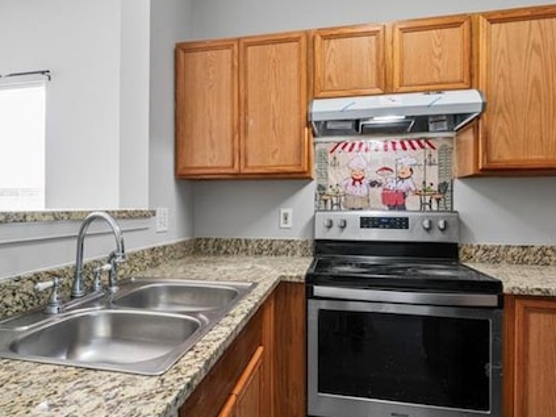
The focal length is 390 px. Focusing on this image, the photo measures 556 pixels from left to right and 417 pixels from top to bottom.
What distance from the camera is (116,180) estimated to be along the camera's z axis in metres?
2.83

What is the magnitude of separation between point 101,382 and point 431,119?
1976 mm

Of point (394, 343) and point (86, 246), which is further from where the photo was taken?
point (394, 343)

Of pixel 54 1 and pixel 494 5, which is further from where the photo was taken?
pixel 54 1

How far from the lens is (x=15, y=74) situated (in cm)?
288

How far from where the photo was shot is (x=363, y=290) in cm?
170

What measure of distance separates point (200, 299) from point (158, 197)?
2.43 feet

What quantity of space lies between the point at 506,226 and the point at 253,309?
170 cm

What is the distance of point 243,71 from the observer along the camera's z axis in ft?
7.17

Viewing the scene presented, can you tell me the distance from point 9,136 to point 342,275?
2.83 metres

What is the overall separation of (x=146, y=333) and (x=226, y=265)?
874 millimetres

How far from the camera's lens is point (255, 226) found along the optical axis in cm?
249

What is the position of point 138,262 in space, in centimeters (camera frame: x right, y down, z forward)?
(-66, 25, 178)

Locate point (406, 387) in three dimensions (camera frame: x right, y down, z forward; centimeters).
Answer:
(54, 76, 167)

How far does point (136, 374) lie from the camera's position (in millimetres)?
713

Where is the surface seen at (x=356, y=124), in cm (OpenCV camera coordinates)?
(41, -44, 212)

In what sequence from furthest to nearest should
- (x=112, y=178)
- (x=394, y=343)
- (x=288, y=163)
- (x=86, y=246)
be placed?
(x=112, y=178) → (x=288, y=163) → (x=394, y=343) → (x=86, y=246)

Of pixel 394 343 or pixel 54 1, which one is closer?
pixel 394 343

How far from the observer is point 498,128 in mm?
1949

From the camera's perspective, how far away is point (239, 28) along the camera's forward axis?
8.42 feet

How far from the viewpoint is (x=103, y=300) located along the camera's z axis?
1.28m

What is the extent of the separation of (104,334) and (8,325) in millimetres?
277

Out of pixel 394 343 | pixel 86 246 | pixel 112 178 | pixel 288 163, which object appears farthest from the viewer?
pixel 112 178
